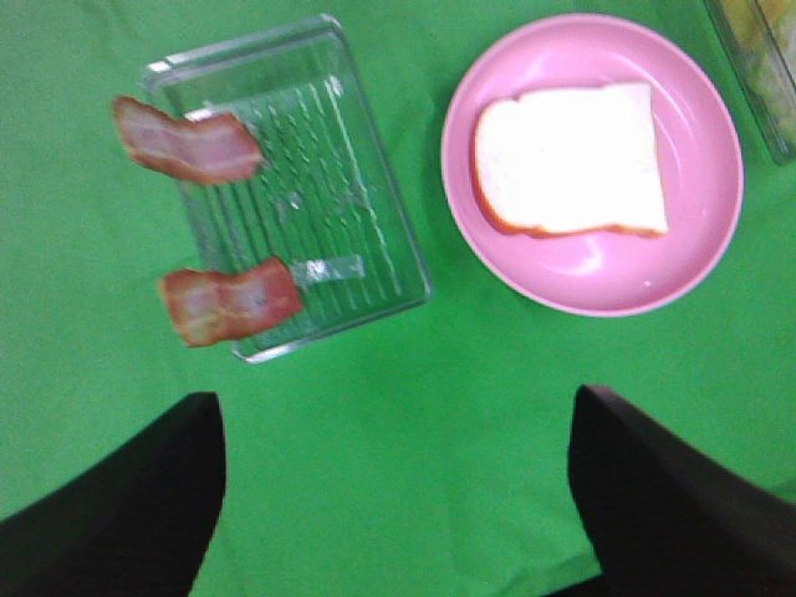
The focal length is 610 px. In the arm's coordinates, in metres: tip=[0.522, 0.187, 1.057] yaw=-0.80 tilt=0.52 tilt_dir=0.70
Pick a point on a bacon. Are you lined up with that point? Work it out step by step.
Bacon: pixel (214, 149)
Going straight down, the gripper lands at: (366, 385)
Error right in the image ≈ -0.113 m
Error up in the image ≈ 0.165 m
Image right, in the arm's axes = (cos(yaw), sin(yaw)) = (cos(-0.80), sin(-0.80)) = (0.697, -0.717)
Image up, in the arm's axes = (-sin(yaw), cos(yaw)) = (0.717, 0.697)
Move = error right × image right + error up × image up = -0.113 × (0.697, -0.717) + 0.165 × (0.717, 0.697) = (0.040, 0.196) m
Target = tip + move = (0.522, 0.187) + (0.040, 0.196) = (0.562, 0.383) m
Length of the move = √(0.040² + 0.196²) = 0.200 m
Lined up (within 0.02 m)? 0.200 ≥ 0.02, so no
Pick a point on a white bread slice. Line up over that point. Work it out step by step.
White bread slice: pixel (565, 161)
Going straight down, the gripper lands at: (366, 385)
Error right in the image ≈ 0.137 m
Error up in the image ≈ 0.160 m
Image right, in the arm's axes = (cos(yaw), sin(yaw)) = (cos(-0.80), sin(-0.80)) = (0.697, -0.717)
Image up, in the arm's axes = (-sin(yaw), cos(yaw)) = (0.717, 0.697)
Move = error right × image right + error up × image up = 0.137 × (0.697, -0.717) + 0.160 × (0.717, 0.697) = (0.210, 0.013) m
Target = tip + move = (0.522, 0.187) + (0.210, 0.013) = (0.732, 0.200) m
Length of the move = √(0.210² + 0.013²) = 0.210 m
Lined up to begin with (within 0.02 m)? 0.210 ≥ 0.02, so no
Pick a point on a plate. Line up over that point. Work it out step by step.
Plate: pixel (601, 274)
Going straight down, the gripper lands at: (366, 385)
Error right in the image ≈ 0.168 m
Error up in the image ≈ 0.082 m
Image right, in the arm's axes = (cos(yaw), sin(yaw)) = (cos(-0.80), sin(-0.80)) = (0.697, -0.717)
Image up, in the arm's axes = (-sin(yaw), cos(yaw)) = (0.717, 0.697)
Move = error right × image right + error up × image up = 0.168 × (0.697, -0.717) + 0.082 × (0.717, 0.697) = (0.176, -0.063) m
Target = tip + move = (0.522, 0.187) + (0.176, -0.063) = (0.698, 0.124) m
Length of the move = √(0.176² + (-0.063)²) = 0.187 m
Lined up to begin with (within 0.02 m)? 0.187 ≥ 0.02, so no
